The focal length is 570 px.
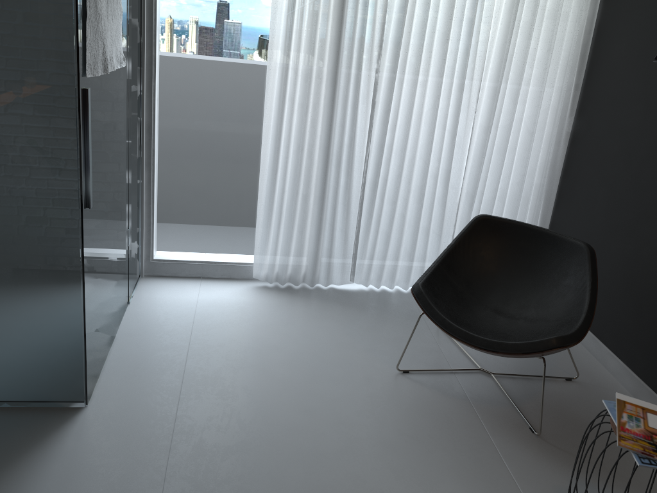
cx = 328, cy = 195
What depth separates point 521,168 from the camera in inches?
135

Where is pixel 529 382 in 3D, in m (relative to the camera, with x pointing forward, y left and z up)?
(2.78, -0.98, -0.91)

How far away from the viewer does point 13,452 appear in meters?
2.03

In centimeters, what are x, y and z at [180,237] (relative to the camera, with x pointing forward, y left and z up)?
(344, 90, -25)

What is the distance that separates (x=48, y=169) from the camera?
1984 mm

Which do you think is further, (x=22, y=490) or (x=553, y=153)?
(x=553, y=153)

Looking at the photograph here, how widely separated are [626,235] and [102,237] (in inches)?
99.0

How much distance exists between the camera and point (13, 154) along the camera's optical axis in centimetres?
195

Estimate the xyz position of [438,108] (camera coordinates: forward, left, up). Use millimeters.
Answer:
(3230, -627, 500)

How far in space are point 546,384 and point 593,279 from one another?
58 centimetres

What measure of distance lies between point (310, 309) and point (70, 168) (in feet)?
5.45

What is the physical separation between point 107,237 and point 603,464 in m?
2.27

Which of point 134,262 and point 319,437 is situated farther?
point 134,262

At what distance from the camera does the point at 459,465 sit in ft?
7.20

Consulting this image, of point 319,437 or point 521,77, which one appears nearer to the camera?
point 319,437

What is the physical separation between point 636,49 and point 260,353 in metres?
2.44

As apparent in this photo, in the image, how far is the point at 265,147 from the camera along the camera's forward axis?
3217mm

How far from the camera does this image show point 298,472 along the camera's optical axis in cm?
207

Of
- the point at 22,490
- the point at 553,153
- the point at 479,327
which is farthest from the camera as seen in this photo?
the point at 553,153

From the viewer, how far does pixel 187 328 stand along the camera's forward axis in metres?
2.92

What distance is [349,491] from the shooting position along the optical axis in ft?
6.61

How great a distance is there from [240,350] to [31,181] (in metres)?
1.29

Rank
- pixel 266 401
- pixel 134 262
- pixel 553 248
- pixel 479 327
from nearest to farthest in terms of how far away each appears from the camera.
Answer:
pixel 266 401
pixel 479 327
pixel 553 248
pixel 134 262
